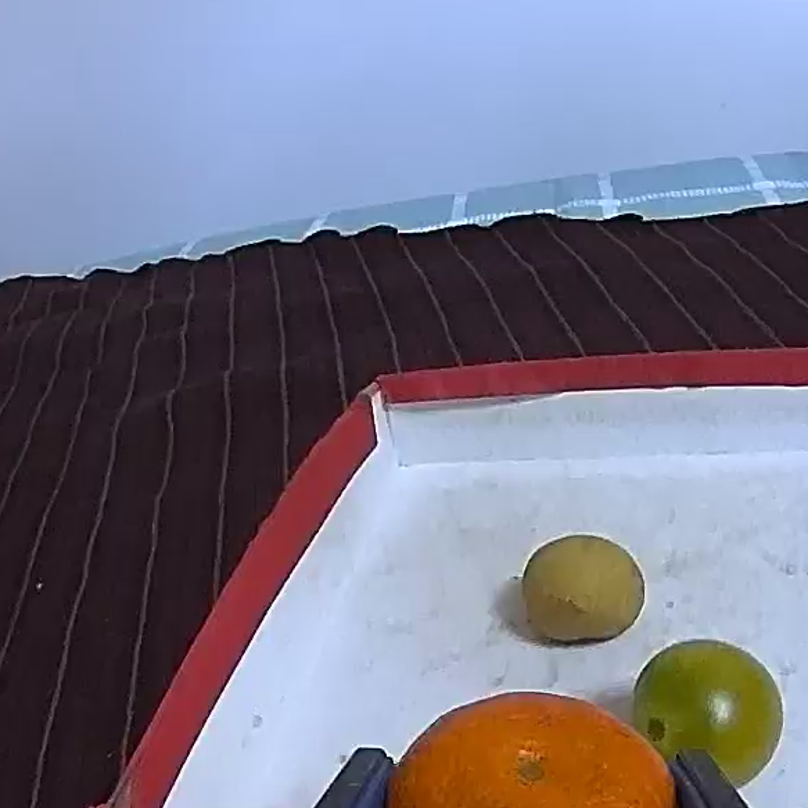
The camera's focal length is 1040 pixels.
### After swapping the positions of the green fruit at column 708, row 708 and the tan round fruit at column 580, row 588 in an editor, which side of the tan round fruit at column 580, row 588 is the green fruit at column 708, row 708 on, right or left?
(A) left
(B) right
(A)

### If someone said the green fruit at column 708, row 708 is to the right of the tan round fruit at column 580, row 588 in this photo, would they be wrong?
(A) no
(B) yes
(A)

